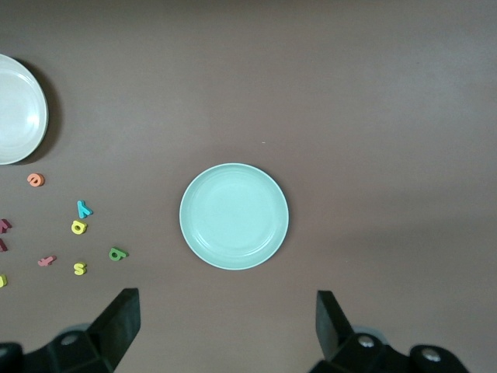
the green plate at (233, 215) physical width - 201 millimetres
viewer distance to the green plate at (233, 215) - 567 millimetres
